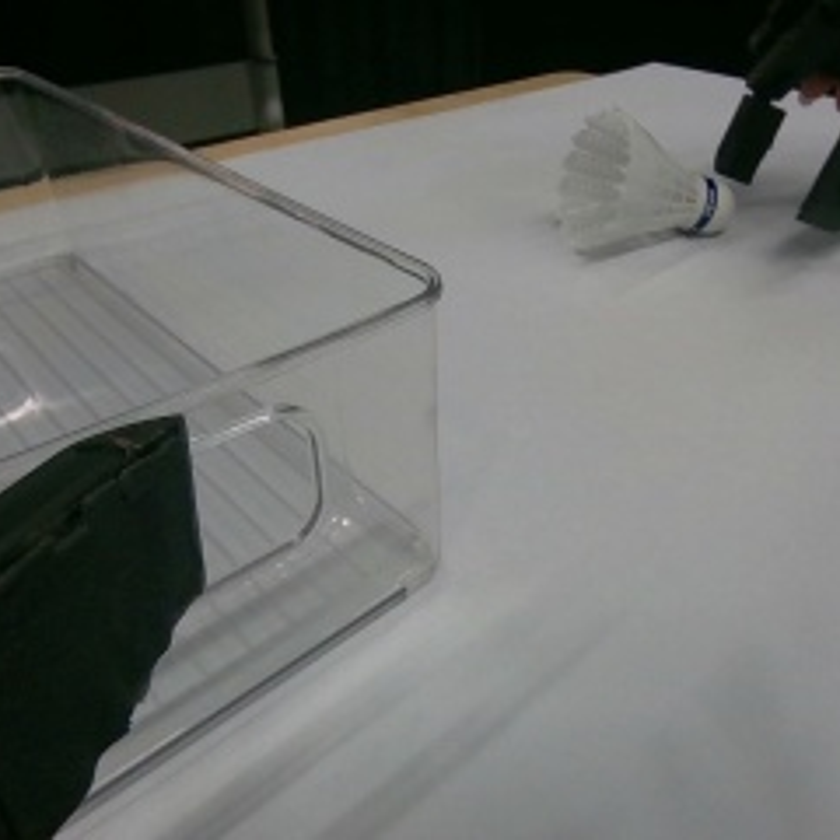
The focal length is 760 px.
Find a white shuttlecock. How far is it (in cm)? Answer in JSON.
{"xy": [635, 176], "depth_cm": 33.2}
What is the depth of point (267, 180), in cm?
42.2
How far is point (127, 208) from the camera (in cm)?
25.7
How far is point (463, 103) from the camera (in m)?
0.606
